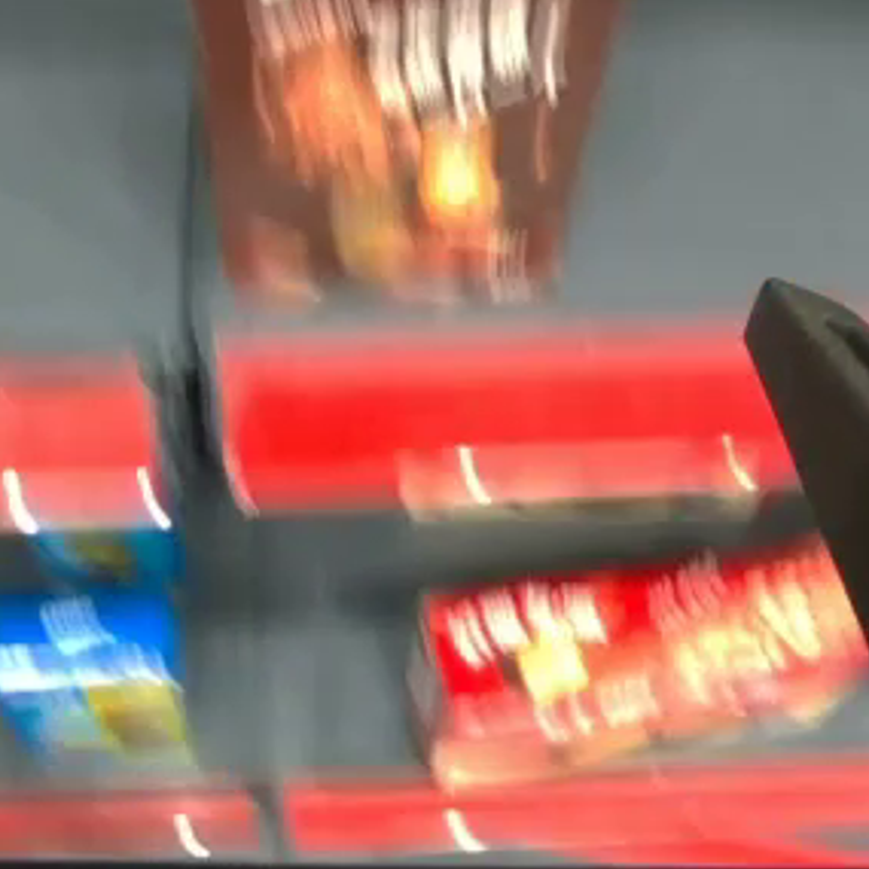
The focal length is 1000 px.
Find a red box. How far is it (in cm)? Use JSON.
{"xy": [574, 669], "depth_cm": 50.8}
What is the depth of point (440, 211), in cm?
25.2
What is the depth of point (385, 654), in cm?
61.7
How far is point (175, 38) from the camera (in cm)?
37.3
